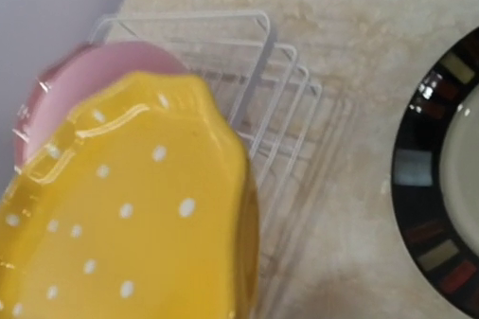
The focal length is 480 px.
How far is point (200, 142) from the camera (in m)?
0.182
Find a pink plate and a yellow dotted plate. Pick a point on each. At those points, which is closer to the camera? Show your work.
Pink plate: pixel (91, 67), depth ≈ 38.2 cm
Yellow dotted plate: pixel (116, 258), depth ≈ 18.8 cm
Depths: 18.8 < 38.2
Closer: yellow dotted plate
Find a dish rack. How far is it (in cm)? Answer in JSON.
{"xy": [268, 96], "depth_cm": 48.9}
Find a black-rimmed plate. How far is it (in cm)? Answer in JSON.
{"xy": [457, 171], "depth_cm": 31.2}
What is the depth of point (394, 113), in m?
0.378
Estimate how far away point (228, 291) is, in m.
0.126
